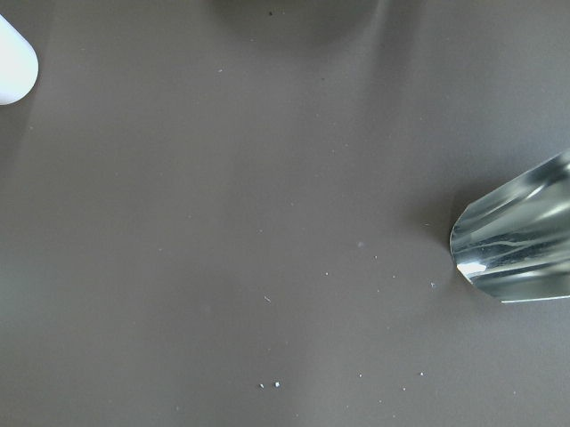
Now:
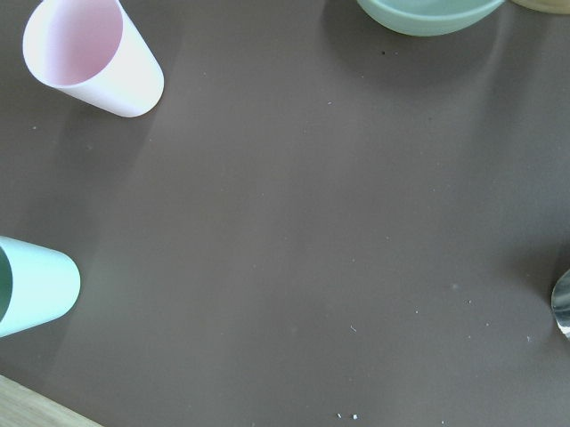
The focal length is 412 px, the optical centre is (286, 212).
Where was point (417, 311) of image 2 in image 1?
[327, 273]
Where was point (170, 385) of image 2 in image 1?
[86, 383]
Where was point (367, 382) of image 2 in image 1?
[286, 348]
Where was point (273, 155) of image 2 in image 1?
[167, 131]
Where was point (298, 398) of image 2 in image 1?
[220, 375]
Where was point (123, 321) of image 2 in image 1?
[27, 325]
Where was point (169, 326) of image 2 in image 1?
[78, 323]
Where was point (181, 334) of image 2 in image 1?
[91, 329]
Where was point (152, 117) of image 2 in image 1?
[30, 102]
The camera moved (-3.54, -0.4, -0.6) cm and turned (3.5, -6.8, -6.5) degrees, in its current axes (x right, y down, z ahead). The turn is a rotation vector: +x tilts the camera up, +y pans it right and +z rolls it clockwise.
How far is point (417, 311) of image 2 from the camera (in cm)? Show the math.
In image 1: (327, 273)
Lens distortion: small
With the camera's turn undone = (327, 273) rotated by (-3.5, 6.8, 6.5) degrees = (369, 308)
Disparity in x = 369 - 417 = -48 px
Pixels from centre = 369 - 286 = 83 px
Depth = (focal length * move right - pixels from centre * move ahead) / disparity = (412 * (-3.54) - 83 * (-0.6)) / (-48) = (-1458.48 - (-49.8)) / (-48) = -1408.68 / (-48) = 29.3 cm
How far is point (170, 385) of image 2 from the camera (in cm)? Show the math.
In image 1: (86, 383)
Lens distortion: small
With the camera's turn undone = (86, 383) rotated by (-3.5, 6.8, 6.5) degrees = (121, 383)
Disparity in x = 121 - 170 = -49 px
Pixels from centre = 121 - 286 = -165 px
Depth = (focal length * move right - pixels from centre * move ahead) / disparity = (412 * (-3.54) - (-165) * (-0.6)) / (-49) = (-1458.48 - 99) / (-49) = -1557.48 / (-49) = 31.8 cm
